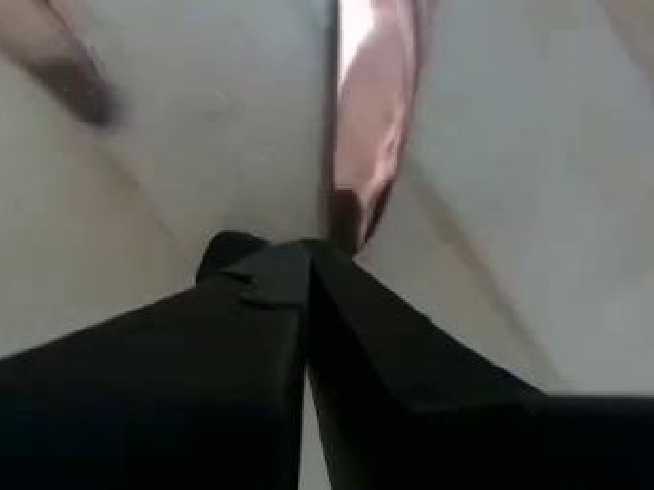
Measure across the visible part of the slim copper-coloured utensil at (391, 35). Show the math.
True size ≈ 1.6 cm
Opposite edges: (337, 33), (428, 37)
Size in pixels = √((428 − 337)² + (37 − 33)²) = 91 px
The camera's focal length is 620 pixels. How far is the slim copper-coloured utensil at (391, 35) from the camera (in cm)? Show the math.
Distance from the camera = focal length × true size / size in pixels = 620 × 1.6 / 91 = 10.9 cm
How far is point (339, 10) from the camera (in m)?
0.11
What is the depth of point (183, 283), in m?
0.11
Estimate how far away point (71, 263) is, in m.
0.11
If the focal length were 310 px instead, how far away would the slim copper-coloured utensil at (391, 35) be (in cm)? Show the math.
Distance from the camera = focal length × true size / size in pixels = 310 × 1.6 / 91 = 5.5 cm
